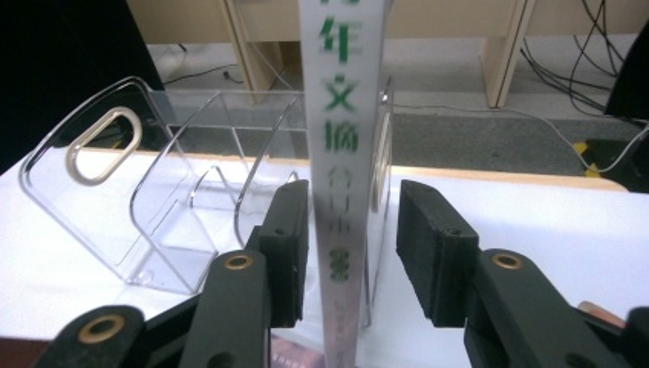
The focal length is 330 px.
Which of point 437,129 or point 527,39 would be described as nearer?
point 437,129

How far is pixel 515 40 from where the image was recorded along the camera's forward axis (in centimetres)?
129.6

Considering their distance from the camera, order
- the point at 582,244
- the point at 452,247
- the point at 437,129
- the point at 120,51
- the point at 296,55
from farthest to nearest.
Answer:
the point at 296,55 > the point at 437,129 > the point at 120,51 > the point at 582,244 > the point at 452,247

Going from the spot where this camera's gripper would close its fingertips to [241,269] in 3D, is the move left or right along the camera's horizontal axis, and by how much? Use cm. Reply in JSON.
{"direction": "left", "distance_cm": 2.5}

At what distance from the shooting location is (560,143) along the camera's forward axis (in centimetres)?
131.2

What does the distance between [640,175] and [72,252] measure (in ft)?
5.08

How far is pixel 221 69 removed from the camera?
6.865 feet

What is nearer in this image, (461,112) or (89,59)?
(89,59)

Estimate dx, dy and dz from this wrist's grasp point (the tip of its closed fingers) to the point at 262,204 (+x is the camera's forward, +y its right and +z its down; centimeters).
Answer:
(11.3, -5.1, 0.7)

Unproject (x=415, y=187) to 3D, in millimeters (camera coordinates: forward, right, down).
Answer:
(91, 25, 1)

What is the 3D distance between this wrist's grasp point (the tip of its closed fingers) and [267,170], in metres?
0.13

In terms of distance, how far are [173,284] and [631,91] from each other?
56.23 inches

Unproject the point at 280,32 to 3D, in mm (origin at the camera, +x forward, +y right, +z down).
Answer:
(1473, -193, -673)

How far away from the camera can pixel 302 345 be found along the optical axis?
0.26m

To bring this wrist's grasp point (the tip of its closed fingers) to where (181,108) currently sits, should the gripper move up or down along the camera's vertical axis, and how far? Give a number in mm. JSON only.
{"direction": "up", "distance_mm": 81}

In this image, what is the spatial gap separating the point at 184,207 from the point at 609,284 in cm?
35.2

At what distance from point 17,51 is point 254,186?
1.46 m

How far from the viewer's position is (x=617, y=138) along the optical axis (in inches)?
50.90

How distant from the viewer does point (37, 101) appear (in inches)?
48.88

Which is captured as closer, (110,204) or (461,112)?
(110,204)

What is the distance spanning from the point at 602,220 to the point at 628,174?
3.764 feet

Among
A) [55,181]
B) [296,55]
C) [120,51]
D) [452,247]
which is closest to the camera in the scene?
[452,247]

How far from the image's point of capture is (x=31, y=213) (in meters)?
0.41

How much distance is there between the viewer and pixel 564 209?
0.32 meters

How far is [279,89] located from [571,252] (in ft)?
5.66

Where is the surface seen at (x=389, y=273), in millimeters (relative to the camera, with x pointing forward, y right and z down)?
(294, 58, 78)

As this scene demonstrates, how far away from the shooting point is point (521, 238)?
0.30 m
